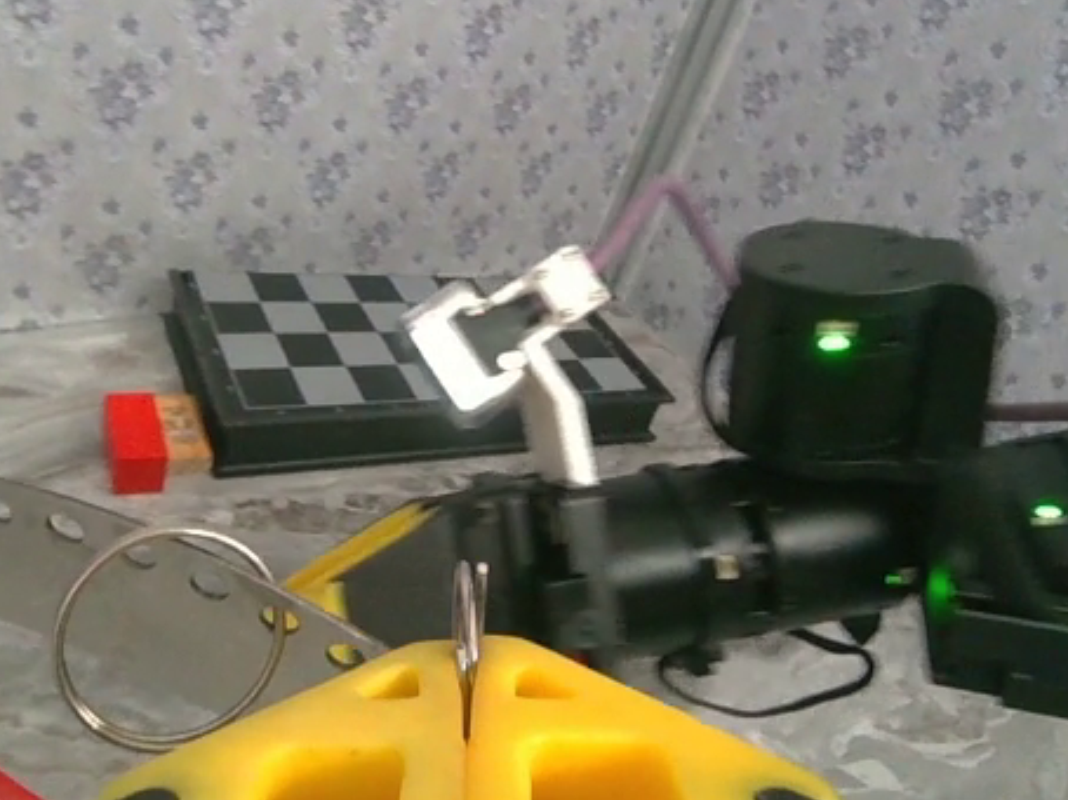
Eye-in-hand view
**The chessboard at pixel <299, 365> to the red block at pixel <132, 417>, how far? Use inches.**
4.6

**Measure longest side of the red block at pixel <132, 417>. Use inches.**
2.4

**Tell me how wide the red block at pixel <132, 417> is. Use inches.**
1.3

